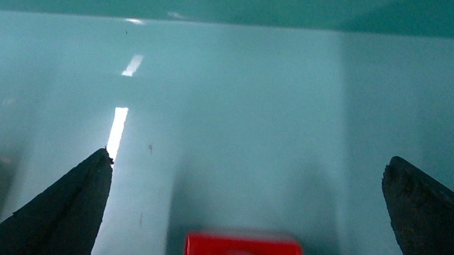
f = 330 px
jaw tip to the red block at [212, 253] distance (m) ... 0.028
